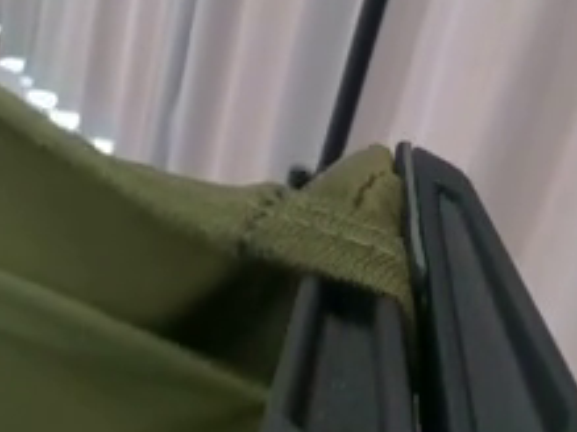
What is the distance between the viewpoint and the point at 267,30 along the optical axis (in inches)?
74.45

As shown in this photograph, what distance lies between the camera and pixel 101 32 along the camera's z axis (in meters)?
2.545

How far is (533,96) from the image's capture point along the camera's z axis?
1.375 metres

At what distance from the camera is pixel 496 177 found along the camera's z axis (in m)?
1.430

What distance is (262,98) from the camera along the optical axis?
1.923 meters

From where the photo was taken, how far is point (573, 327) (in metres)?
1.331

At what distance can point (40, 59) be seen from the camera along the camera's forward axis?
9.583 feet

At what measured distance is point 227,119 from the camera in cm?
205.5
